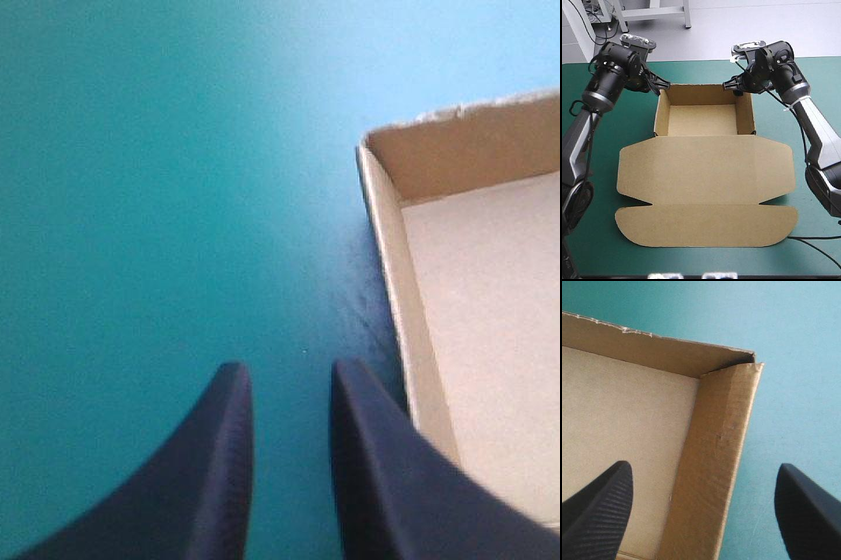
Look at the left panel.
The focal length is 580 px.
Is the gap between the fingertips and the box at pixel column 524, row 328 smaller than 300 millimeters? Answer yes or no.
yes

